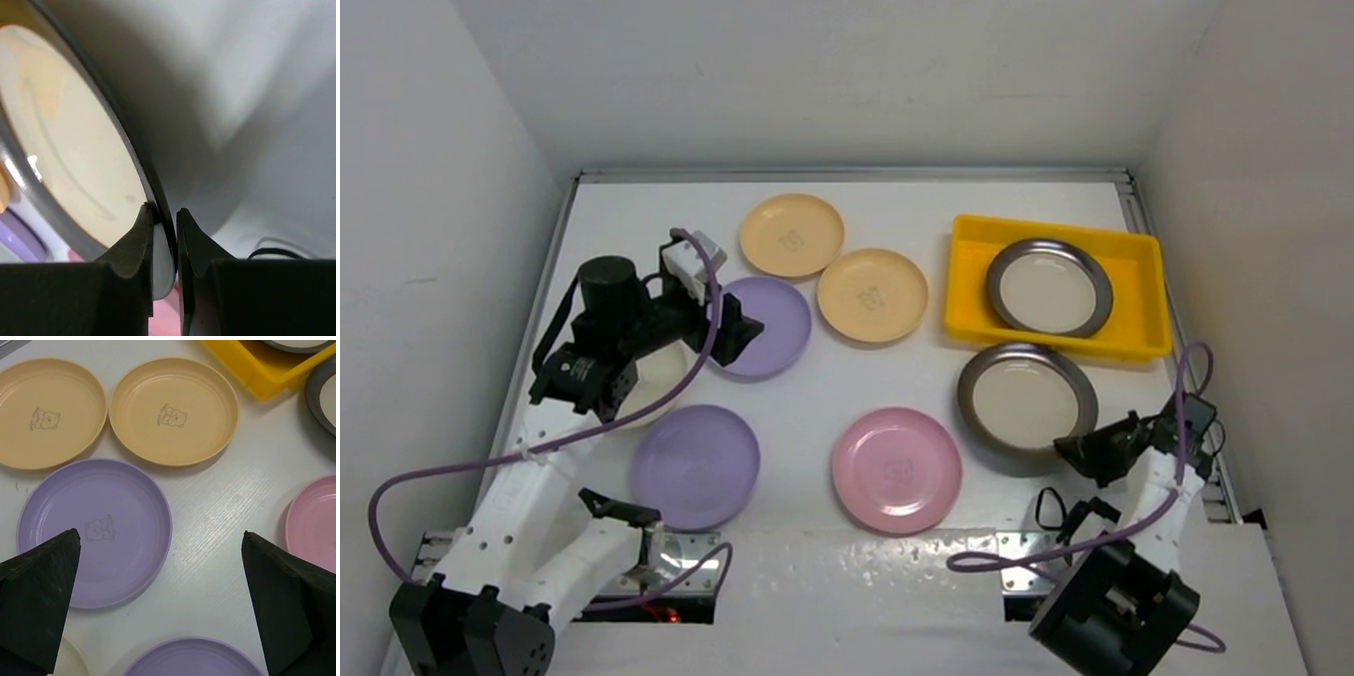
The side offset from the fingertips to the cream plate at (71, 665) works out to 4.5 inches to the left.
